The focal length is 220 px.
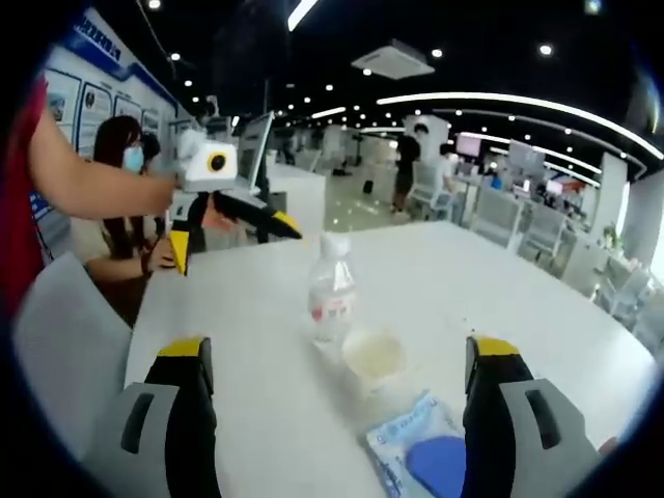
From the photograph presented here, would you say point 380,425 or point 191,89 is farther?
point 191,89

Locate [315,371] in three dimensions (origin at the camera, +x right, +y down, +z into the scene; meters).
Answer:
(-0.029, 0.175, 0.267)

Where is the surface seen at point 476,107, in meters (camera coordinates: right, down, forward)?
(3.101, -3.047, 3.441)

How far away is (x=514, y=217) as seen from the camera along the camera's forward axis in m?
1.522

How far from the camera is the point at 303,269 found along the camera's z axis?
515 millimetres

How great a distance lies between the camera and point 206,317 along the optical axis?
32.9cm

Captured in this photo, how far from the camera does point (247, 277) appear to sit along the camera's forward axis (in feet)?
1.509

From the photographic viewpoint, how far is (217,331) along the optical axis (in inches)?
12.04

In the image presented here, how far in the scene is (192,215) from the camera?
0.729ft

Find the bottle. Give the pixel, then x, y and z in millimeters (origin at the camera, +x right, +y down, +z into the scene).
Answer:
[333, 296], at (-4, 61, 257)

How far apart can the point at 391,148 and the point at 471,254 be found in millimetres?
4826

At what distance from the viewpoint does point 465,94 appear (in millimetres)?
2946

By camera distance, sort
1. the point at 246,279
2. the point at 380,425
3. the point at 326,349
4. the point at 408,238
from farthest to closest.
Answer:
the point at 408,238 → the point at 246,279 → the point at 326,349 → the point at 380,425

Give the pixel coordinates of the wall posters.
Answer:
[92, 73]

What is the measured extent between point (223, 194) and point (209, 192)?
0.070ft

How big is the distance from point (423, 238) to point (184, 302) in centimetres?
76.1

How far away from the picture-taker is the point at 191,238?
0.614 feet

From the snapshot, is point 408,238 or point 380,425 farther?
point 408,238

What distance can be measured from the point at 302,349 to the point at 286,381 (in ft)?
0.206
